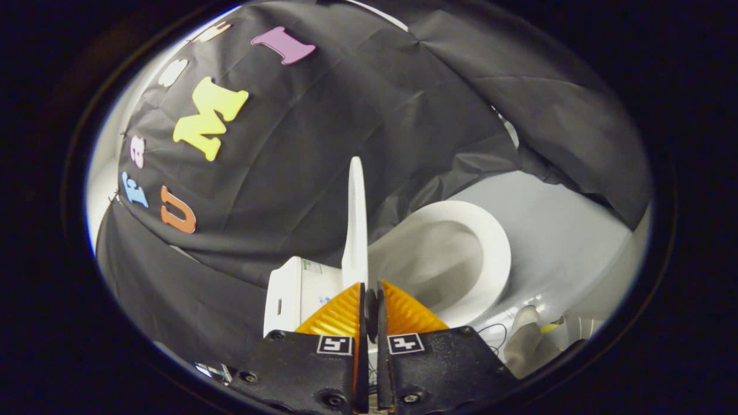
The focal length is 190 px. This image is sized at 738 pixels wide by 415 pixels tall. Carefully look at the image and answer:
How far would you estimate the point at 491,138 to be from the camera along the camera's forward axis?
2.437ft

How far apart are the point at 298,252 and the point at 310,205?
450mm

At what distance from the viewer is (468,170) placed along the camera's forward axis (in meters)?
0.903

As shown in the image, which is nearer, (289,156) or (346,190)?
(289,156)

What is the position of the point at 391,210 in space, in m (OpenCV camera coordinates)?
(0.135, 0.020, 1.128)

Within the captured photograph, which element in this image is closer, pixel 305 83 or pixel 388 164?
pixel 305 83

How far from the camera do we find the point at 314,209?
1008 millimetres

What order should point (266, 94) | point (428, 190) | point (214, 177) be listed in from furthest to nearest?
point (428, 190) > point (214, 177) > point (266, 94)

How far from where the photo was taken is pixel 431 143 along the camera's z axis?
0.857 meters

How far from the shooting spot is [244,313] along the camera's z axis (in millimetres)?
895

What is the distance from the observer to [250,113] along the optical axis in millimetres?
594

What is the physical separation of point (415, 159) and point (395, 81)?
0.467 metres

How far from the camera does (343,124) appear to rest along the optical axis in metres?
0.755

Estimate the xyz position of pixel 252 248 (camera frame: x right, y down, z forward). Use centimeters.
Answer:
(-76.7, 31.0, 105.2)

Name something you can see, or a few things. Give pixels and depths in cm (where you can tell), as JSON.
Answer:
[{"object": "pale floor", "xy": [555, 229]}, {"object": "white toilet lid", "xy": [356, 222]}, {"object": "white seat ring", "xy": [496, 252]}, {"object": "open bowl", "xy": [437, 270]}, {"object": "white tank", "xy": [296, 294], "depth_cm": 43.4}]

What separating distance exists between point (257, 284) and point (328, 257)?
0.640m

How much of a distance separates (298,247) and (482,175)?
121.9 cm

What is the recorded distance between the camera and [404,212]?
115.8cm
